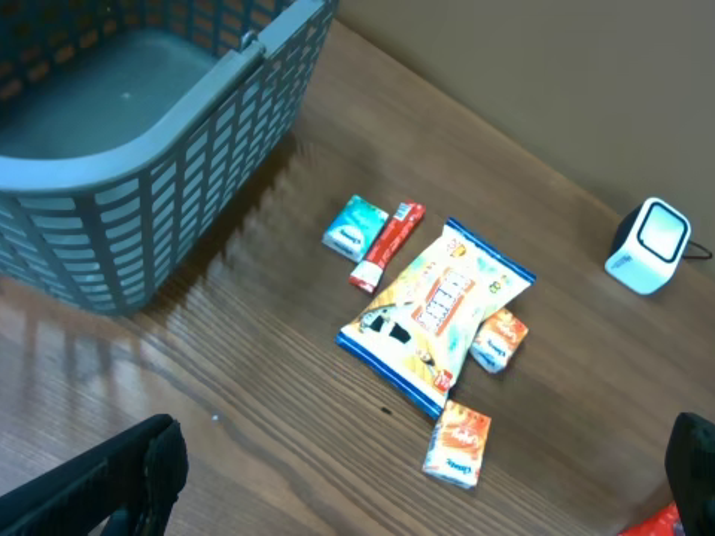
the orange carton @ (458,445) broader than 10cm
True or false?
False.
